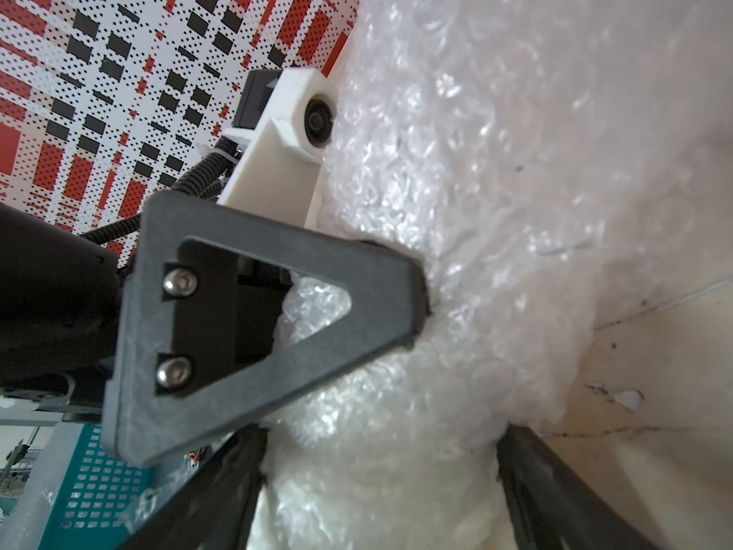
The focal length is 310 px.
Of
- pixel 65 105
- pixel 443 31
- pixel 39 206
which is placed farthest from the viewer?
pixel 39 206

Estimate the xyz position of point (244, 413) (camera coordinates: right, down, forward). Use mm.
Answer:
(-29, 31, 76)

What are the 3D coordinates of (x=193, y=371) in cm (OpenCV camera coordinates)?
(-4.8, 2.5, 8.8)

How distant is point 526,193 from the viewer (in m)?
0.064

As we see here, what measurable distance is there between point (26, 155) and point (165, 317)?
0.583 metres

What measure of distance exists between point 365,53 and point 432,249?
0.048m

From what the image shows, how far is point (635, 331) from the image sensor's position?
0.096 meters

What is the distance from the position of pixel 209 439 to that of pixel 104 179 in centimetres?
58.5

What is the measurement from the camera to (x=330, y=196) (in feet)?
0.277

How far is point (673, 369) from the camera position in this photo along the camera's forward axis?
8.7 cm

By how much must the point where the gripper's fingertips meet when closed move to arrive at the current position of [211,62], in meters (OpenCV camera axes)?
(-0.235, -0.345, 0.367)

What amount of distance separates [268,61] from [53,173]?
35.4 centimetres

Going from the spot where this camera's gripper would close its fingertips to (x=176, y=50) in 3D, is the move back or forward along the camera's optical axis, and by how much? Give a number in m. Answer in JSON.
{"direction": "forward", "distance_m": 0.346}

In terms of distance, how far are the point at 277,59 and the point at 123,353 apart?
527 mm

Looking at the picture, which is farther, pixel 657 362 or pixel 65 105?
pixel 65 105

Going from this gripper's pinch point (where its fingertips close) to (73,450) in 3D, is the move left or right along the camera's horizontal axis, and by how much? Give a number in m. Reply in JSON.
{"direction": "left", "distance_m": 0.401}

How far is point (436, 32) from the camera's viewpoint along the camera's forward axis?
63 mm

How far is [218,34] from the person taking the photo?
44.8 centimetres

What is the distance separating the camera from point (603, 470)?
0.093 meters

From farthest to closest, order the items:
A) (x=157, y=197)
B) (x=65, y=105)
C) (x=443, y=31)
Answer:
1. (x=65, y=105)
2. (x=157, y=197)
3. (x=443, y=31)

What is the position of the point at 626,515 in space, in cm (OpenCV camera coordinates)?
(7.4, 6.4, 8.6)

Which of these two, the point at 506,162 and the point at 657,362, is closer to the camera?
the point at 506,162

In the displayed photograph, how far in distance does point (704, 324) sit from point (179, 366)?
0.484ft

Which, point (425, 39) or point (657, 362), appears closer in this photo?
point (425, 39)

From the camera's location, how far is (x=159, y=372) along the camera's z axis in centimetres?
8.3

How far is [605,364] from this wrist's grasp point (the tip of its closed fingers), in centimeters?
7.9

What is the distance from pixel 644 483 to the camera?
0.279 ft
